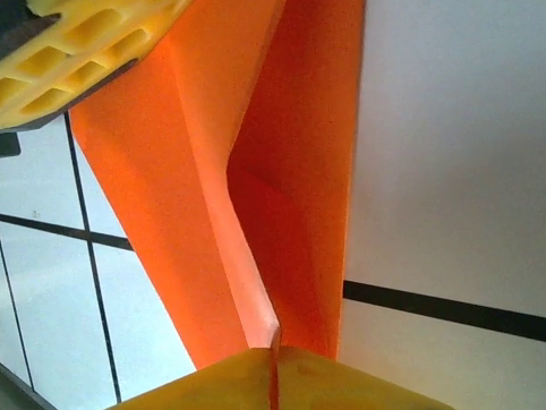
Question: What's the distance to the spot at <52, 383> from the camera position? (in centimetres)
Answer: Roughly 21.8 centimetres.

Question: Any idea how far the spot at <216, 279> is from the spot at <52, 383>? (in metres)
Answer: ~0.158 metres

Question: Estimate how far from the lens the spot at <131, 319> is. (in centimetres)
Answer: Roughly 15.0 centimetres from the viewpoint.

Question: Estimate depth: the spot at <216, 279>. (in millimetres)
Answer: Estimated at 113 millimetres.

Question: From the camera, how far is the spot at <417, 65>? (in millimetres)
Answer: 71 millimetres, roughly.

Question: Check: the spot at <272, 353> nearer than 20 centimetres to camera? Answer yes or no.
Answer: yes

